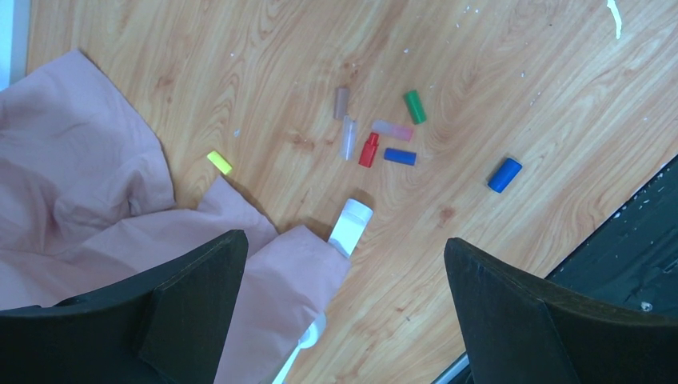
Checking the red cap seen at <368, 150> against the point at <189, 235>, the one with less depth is the red cap seen at <368, 150>.
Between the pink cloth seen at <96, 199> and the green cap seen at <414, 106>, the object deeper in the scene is the pink cloth.
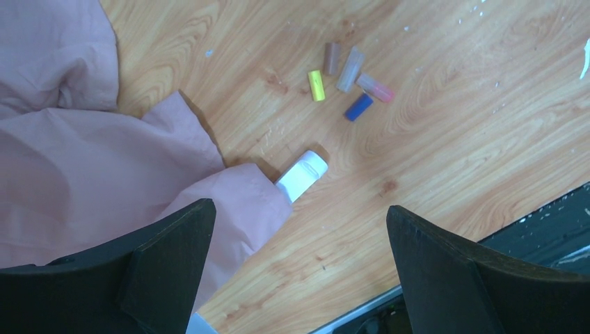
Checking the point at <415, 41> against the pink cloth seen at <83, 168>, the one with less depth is the point at <415, 41>.
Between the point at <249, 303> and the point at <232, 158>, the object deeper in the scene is the point at <249, 303>.
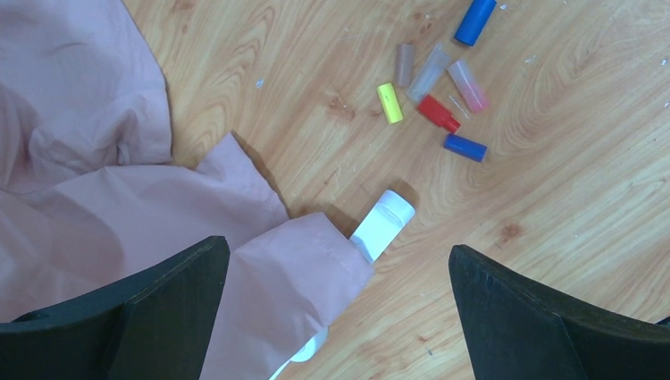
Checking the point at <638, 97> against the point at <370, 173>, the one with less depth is the point at <638, 97>.
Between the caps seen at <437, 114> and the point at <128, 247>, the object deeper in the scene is the point at <128, 247>.
